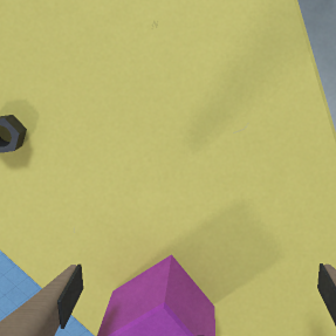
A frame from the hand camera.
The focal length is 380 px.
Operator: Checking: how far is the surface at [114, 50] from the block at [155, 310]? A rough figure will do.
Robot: 12cm
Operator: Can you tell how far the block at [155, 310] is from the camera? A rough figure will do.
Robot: 17cm
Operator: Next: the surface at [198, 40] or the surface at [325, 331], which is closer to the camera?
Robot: the surface at [198, 40]
